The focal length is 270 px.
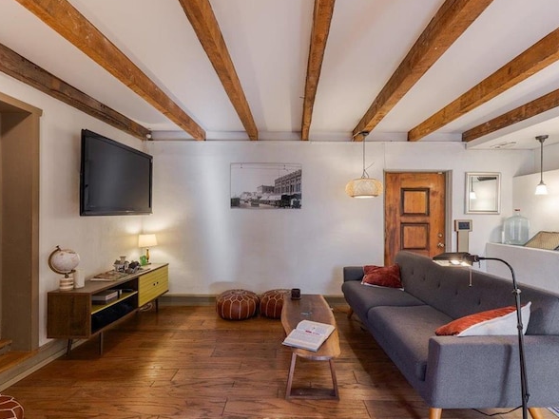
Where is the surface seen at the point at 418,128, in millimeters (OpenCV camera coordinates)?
(1976, -1141, 3792)

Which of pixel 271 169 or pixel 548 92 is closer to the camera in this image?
pixel 548 92

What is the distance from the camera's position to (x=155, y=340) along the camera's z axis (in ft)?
9.58

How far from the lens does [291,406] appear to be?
6.23ft

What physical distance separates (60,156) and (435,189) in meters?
4.83

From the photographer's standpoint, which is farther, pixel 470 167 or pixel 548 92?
pixel 470 167

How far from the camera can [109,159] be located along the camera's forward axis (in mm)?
3004

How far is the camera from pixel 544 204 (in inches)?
134

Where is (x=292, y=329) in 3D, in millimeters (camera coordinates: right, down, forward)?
(107, 985, 2189)

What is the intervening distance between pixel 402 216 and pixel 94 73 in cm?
420

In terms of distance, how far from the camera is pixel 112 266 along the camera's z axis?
343cm

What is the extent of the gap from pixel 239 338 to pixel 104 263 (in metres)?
1.87

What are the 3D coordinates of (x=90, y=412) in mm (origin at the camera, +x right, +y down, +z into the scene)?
(-1307, 1413, 1866)

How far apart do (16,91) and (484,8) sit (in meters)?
3.36

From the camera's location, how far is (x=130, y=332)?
3144 mm

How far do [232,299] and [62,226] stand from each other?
1.99m

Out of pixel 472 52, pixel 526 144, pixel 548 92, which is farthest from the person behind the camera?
pixel 526 144

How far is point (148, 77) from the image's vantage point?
99.5 inches

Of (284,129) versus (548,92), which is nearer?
(548,92)

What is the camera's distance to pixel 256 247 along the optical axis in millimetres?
4100

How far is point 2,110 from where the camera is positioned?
232cm

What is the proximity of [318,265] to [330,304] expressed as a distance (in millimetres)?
598

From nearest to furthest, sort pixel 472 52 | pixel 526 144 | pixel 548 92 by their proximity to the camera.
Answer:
pixel 472 52 → pixel 548 92 → pixel 526 144
